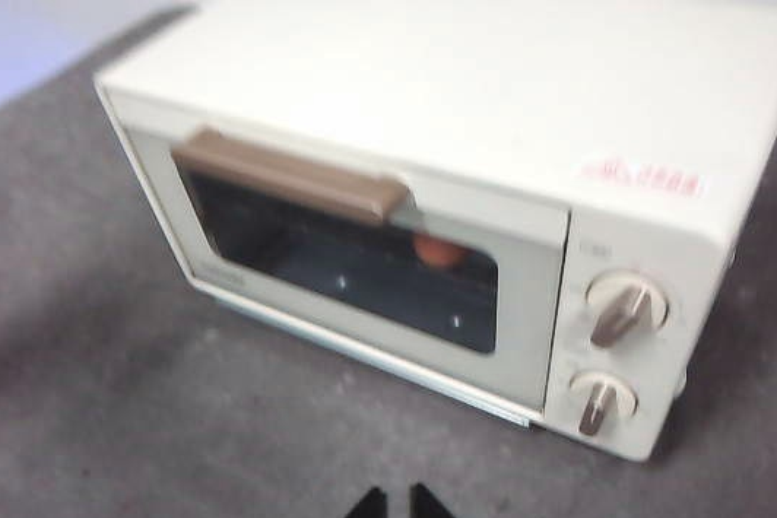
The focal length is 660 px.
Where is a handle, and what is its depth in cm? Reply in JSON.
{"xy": [319, 186], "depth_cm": 32.4}
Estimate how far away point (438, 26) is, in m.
0.387
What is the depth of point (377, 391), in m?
0.478
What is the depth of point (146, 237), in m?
0.619
